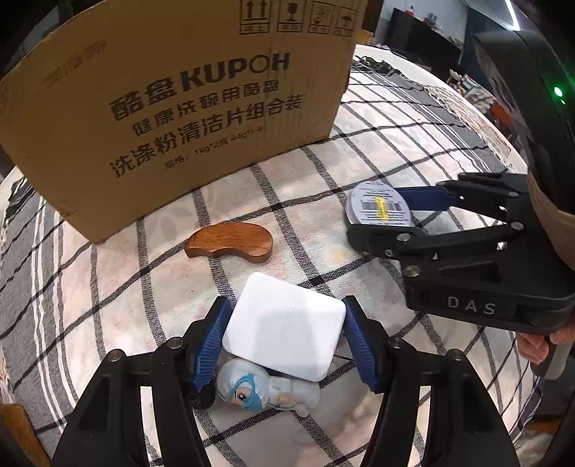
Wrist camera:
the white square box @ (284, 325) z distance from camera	0.10 m
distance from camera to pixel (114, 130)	0.08 m
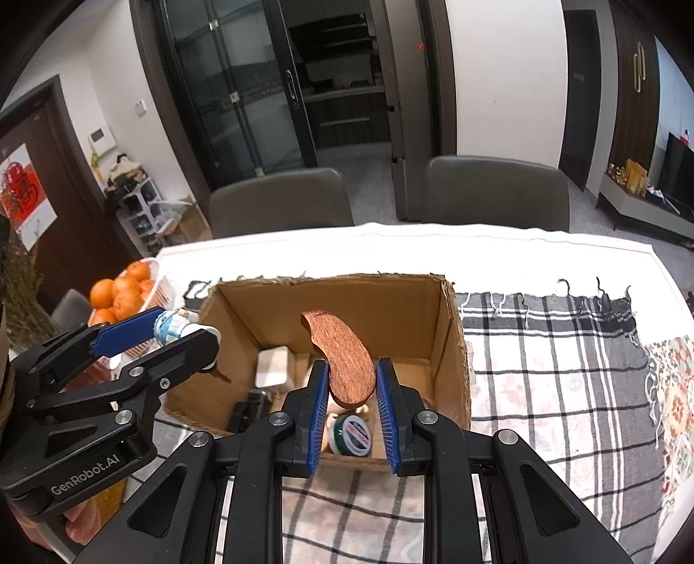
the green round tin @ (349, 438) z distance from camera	0.24 m
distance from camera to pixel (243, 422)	0.26 m
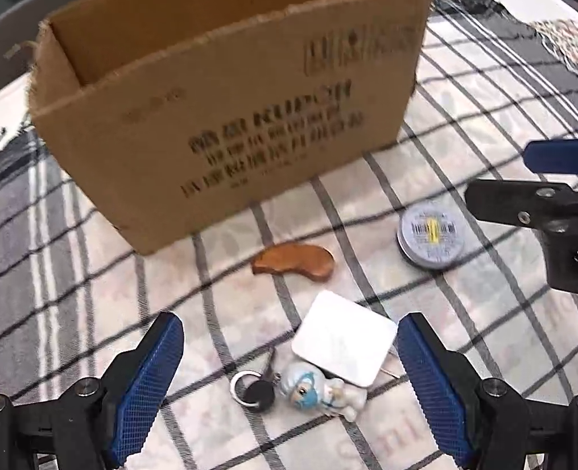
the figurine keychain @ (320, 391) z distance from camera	0.19 m
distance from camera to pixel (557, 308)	0.21 m
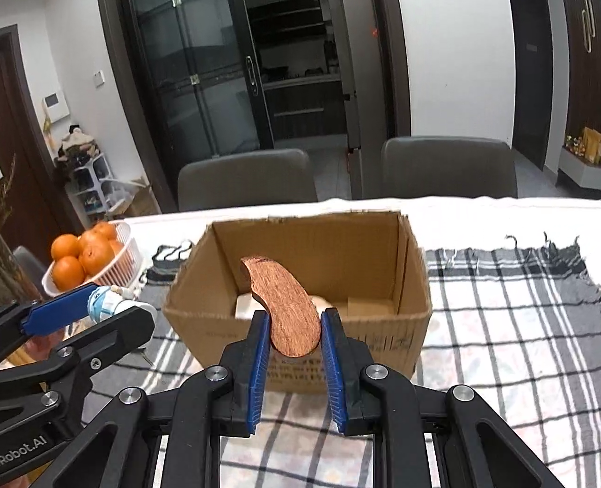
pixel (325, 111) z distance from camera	3.08 m
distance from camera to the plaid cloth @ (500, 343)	0.30 m
